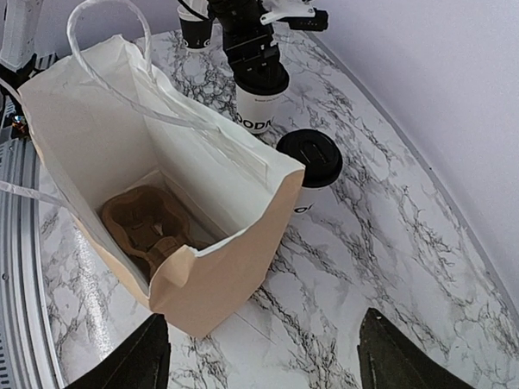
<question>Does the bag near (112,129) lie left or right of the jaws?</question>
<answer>left</answer>
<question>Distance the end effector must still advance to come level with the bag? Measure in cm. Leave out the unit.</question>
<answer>22.3</answer>
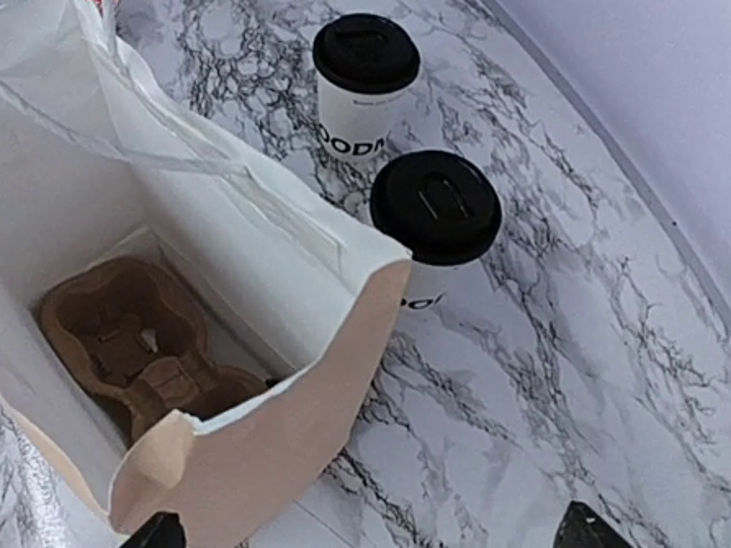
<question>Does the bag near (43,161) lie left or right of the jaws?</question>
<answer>left</answer>
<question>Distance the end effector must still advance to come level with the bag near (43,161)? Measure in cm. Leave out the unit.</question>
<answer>21.1</answer>
